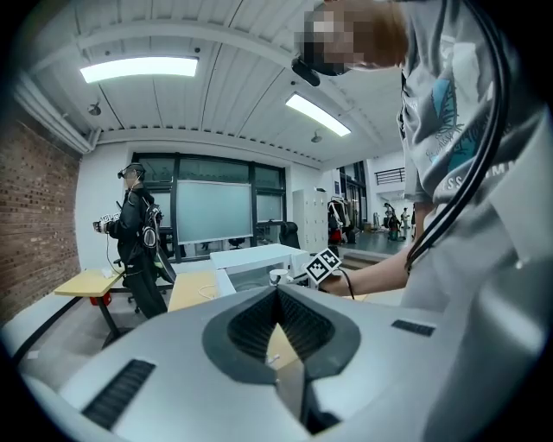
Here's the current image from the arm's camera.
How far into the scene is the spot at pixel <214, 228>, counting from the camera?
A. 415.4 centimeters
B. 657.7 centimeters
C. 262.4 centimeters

C

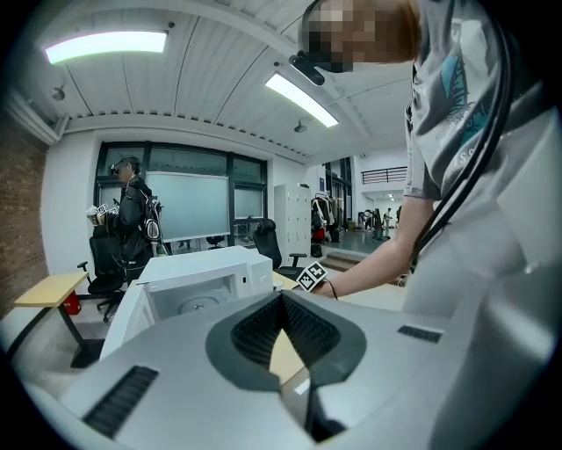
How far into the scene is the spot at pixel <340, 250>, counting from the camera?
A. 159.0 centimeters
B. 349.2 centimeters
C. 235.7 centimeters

B

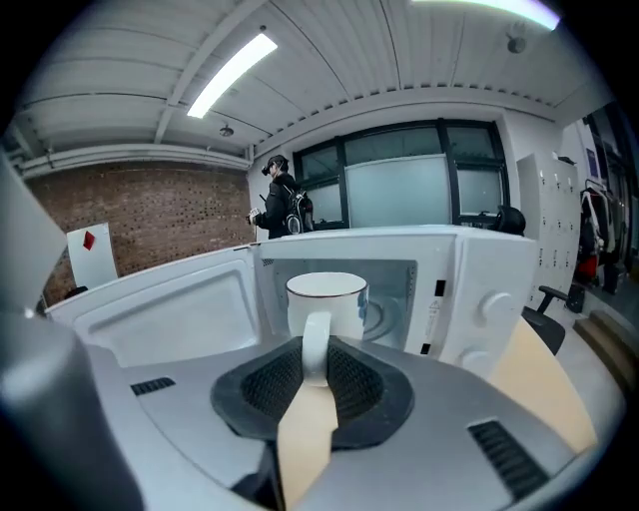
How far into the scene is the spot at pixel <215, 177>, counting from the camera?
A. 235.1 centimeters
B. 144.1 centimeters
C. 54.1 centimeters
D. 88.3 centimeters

A

